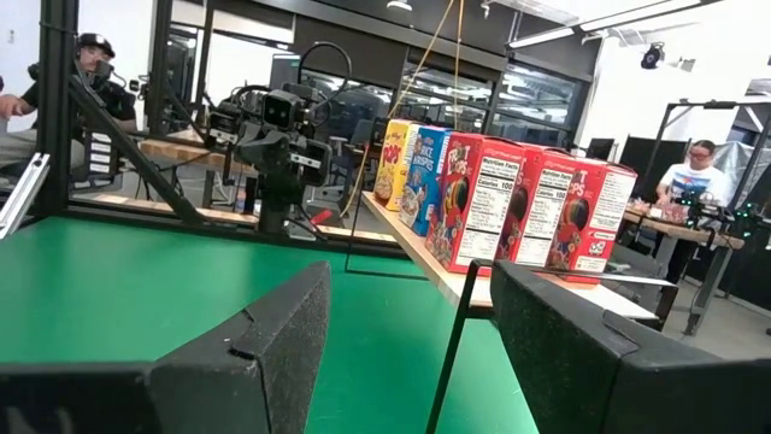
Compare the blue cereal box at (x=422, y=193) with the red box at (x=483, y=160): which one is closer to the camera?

Looks like the red box.

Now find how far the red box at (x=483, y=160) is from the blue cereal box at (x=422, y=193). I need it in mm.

Estimated: 147mm.

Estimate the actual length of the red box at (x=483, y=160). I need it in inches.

It's 4.7in long.

